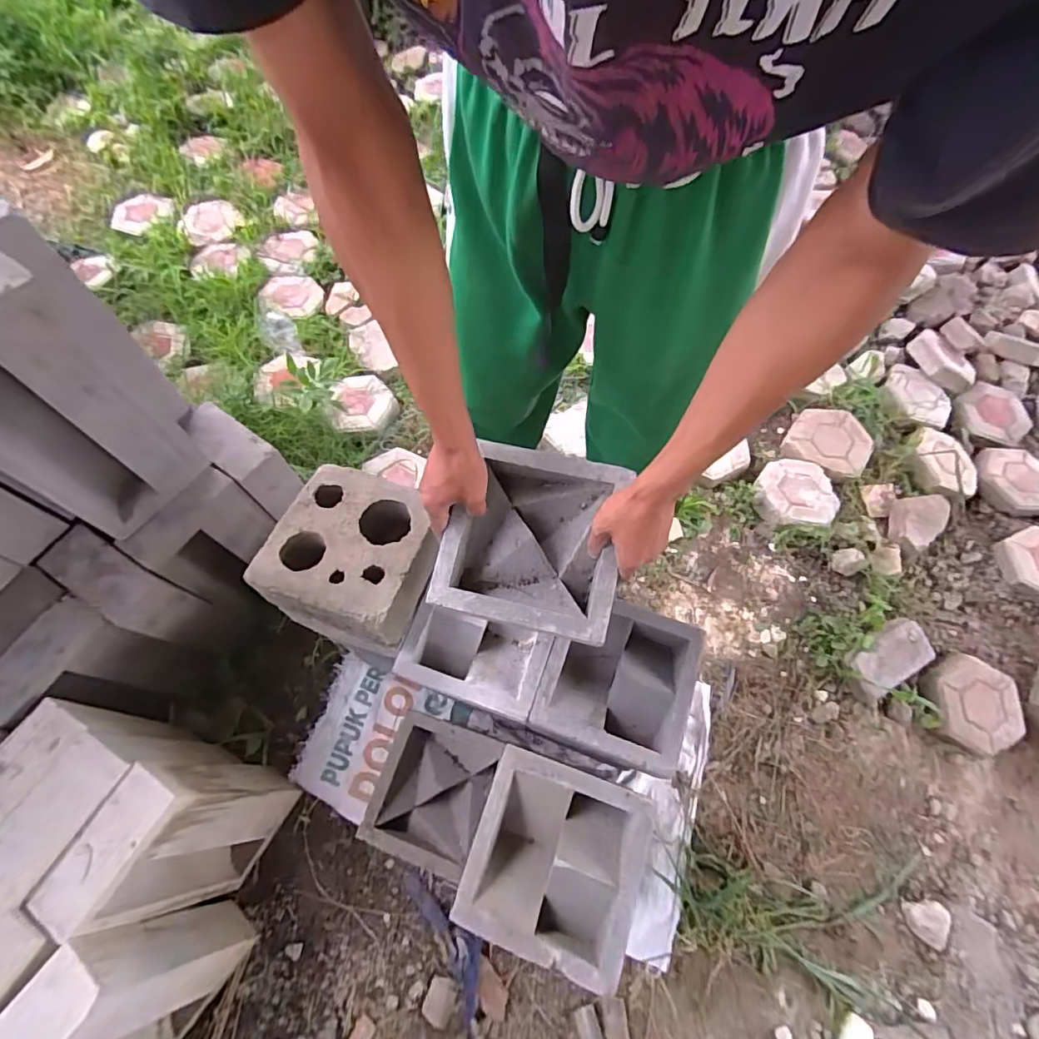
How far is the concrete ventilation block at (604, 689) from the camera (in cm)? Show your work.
Endpoints: (647, 610), (597, 759)
True size ~ 22.2 cm
Size in the image = sqrt((647 - 597)**2 + (759 - 610)**2) = 157 px
Focal length ~ 520 px
Depth = focal length * true size / size in the image = 520 * 22.2 / 157 = 73.5 cm
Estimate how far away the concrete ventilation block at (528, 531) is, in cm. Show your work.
Endpoints: (442, 534), (618, 578)
True size ~ 20.9 cm
Size in the image = sqrt((618 - 442)**2 + (578 - 534)**2) = 181 px
Depth = focal length * true size / size in the image = 520 * 20.9 / 181 = 60.0 cm
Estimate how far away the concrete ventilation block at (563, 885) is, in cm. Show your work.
Endpoints: (589, 774), (530, 962)
True size ~ 24.0 cm
Size in the image = sqrt((589 - 530)**2 + (962 - 774)**2) = 197 px
Depth = focal length * true size / size in the image = 520 * 24.0 / 197 = 63.4 cm
